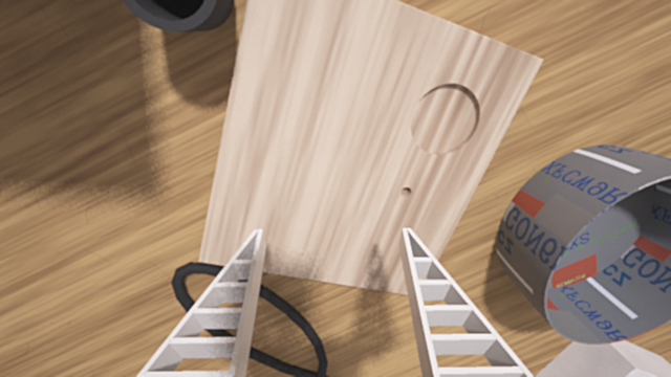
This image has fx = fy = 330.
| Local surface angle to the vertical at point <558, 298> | 4 degrees |
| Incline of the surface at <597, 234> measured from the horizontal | 0 degrees |
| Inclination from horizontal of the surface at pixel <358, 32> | 0 degrees |
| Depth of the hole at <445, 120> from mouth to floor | 0.3 cm |
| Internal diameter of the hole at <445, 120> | 3.6 cm |
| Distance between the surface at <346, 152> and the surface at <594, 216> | 11.9 cm |
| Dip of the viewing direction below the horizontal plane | 64 degrees |
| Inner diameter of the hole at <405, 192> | 0.6 cm |
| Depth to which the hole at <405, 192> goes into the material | 0.4 cm |
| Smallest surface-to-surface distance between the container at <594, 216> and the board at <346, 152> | 3.2 cm |
